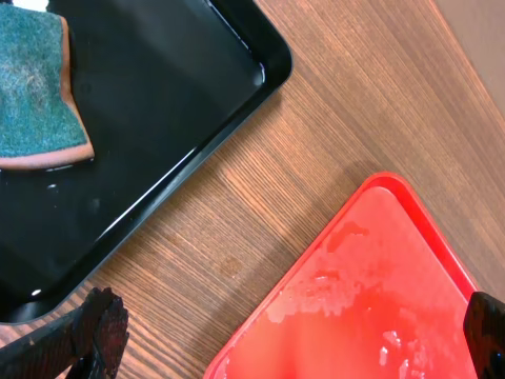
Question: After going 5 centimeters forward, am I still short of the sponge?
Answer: yes

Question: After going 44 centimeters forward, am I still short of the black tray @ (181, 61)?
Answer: no

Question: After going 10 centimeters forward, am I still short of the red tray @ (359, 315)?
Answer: yes

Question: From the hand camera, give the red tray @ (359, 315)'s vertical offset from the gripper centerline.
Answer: down by 19 centimeters

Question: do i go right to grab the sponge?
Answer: no

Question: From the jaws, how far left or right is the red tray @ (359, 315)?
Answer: right by 7 centimeters

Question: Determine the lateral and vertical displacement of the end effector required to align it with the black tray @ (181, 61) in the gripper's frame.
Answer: left by 9 centimeters, up by 4 centimeters

